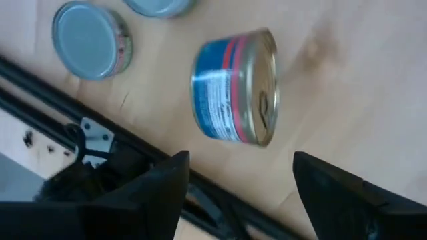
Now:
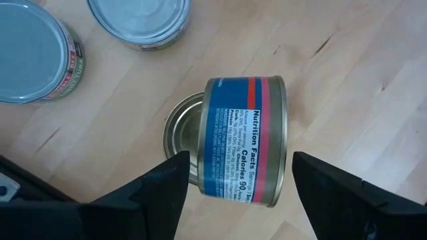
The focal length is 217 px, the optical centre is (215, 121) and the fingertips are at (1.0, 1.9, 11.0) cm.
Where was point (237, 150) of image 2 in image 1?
[216, 104]
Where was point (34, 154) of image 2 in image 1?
[119, 112]
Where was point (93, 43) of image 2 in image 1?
[133, 22]
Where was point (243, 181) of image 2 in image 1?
[226, 126]
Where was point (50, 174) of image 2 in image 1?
[131, 126]
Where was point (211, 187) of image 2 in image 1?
[208, 131]
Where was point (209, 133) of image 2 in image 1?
[196, 92]
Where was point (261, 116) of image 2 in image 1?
[231, 74]
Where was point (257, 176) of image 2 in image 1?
[234, 122]
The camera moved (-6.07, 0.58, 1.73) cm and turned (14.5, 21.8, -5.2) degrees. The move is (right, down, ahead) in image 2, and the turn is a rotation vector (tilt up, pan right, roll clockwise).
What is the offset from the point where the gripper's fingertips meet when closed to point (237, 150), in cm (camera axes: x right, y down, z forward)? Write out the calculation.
In image 1: (216, 104)
Lens distortion: small
Corrected for the turn = (216, 104) rotated by (-14.5, -21.8, 5.2) degrees = (128, 157)
Shift in x = 128 - 237 = -109 px
Pixels from centre = 128 - 215 = -87 px
Depth = (focal length × move right - pixels from centre × move ahead) / shift = (217 × (-6.07) - (-87) × 1.73) / (-109) = (-1317.19 - (-150.51)) / (-109) = -1166.68 / (-109) = 10.7 cm
Right of the camera = (x - centre x) × depth / focal length = (237 - 215) × 10.7 / 217 = 1.1 cm
Down from the camera = (y - centre y) × depth / focal length = (150 - 121) × 10.7 / 217 = 1.4 cm
Offset = (right, down, depth) - fingertips = (1.1, 1.4, 10.7) - (1.0, 1.9, 11.0) = (0.1, -0.5, -0.3) cm
If I closed now, would that point be between the fingertips? yes
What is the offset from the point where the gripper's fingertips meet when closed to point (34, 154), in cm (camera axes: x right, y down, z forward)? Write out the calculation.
In image 1: (119, 112)
Lens distortion: small
Corrected for the turn = (119, 112) rotated by (-14.5, -21.8, 5.2) degrees = (-12, 158)
Shift in x = -12 - 34 = -46 px
Pixels from centre = -12 - 215 = -227 px
Depth = (focal length × move right - pixels from centre × move ahead) / shift = (217 × (-6.07) - (-227) × 1.73) / (-46) = (-1317.19 - (-392.71)) / (-46) = -924.48 / (-46) = 20.1 cm
Right of the camera ≈ -17.0 cm
Down from the camera ≈ 3.1 cm
Offset = (right, down, depth) - fingertips = (-17.0, 3.1, 20.1) - (1.0, 1.9, 11.0) = (-18.0, 1.2, 9.1) cm
If I closed now, would that point be between the fingertips? no
